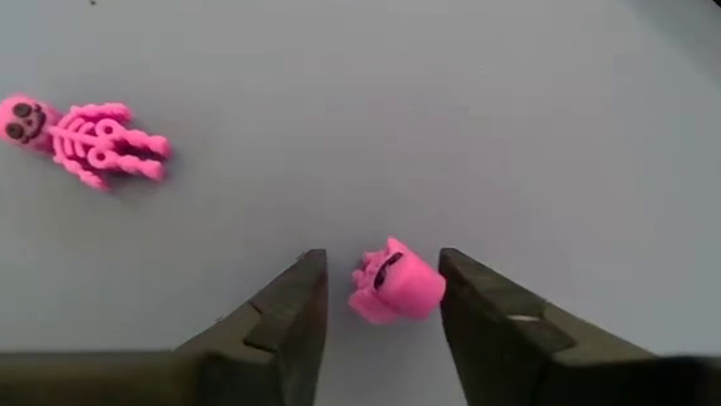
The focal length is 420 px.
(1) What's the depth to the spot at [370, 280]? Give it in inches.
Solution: About 3.5 inches.
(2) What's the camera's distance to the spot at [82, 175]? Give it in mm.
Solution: About 91 millimetres.
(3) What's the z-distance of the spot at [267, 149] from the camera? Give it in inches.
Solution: About 4.4 inches.
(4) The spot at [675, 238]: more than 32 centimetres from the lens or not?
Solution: No.
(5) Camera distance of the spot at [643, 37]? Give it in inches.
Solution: About 5.7 inches.
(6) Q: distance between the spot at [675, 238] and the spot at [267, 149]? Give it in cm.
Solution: About 13.5 centimetres.
